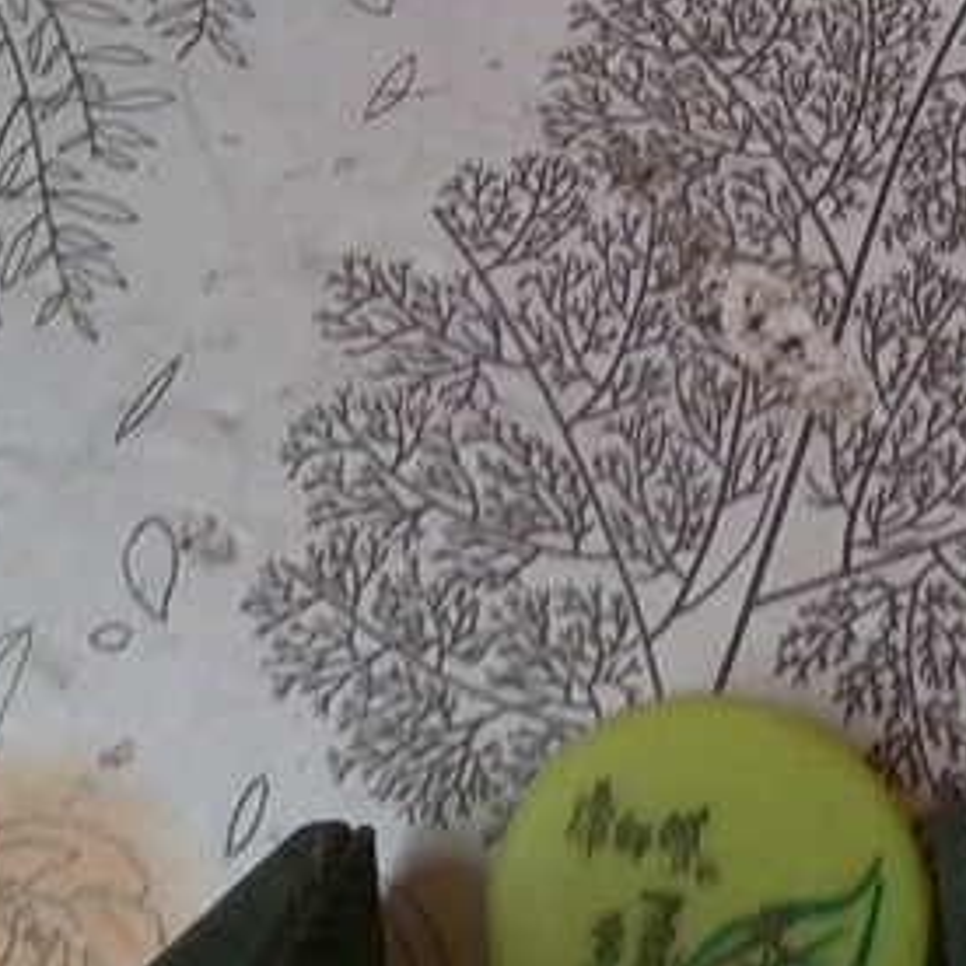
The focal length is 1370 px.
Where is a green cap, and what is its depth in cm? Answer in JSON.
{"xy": [708, 922], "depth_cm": 8.7}
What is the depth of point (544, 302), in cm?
11.8
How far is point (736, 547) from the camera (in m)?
0.11
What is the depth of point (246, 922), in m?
0.08
